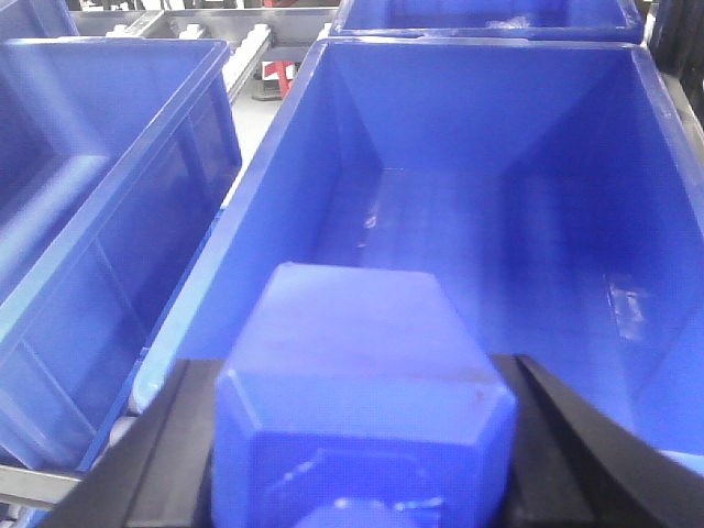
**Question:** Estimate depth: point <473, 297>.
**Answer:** 547 mm.

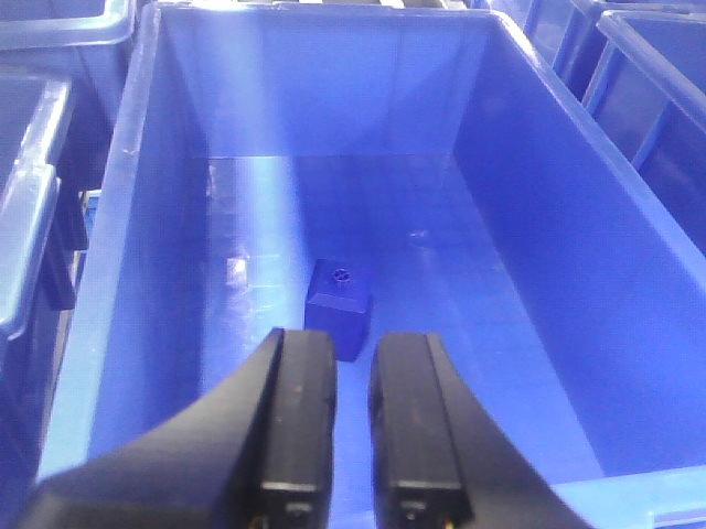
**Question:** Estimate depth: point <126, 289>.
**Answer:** 287 mm.

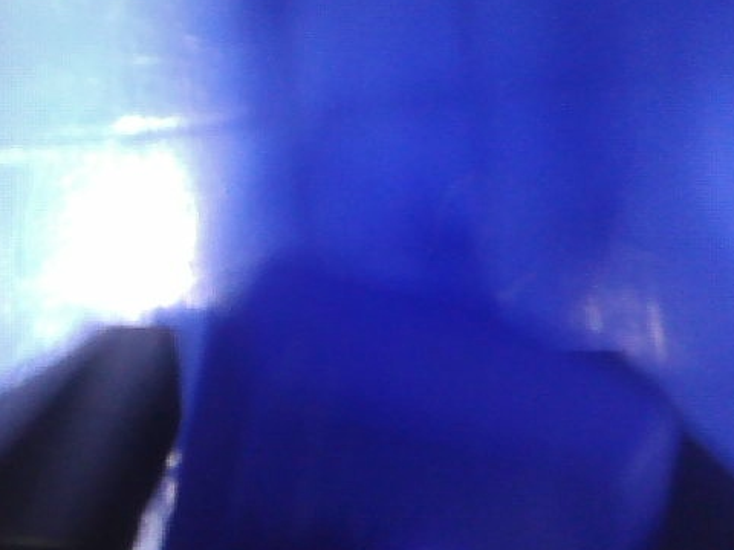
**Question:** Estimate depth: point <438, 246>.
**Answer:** 132 mm.

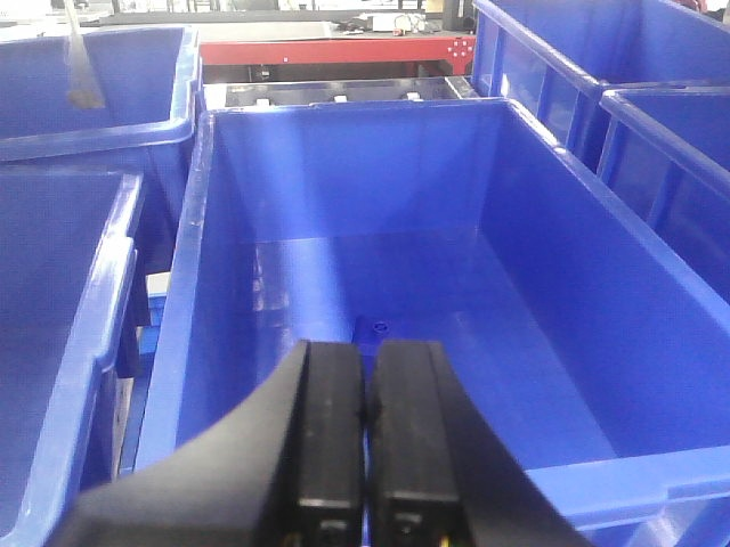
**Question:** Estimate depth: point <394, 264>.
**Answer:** 654 mm.

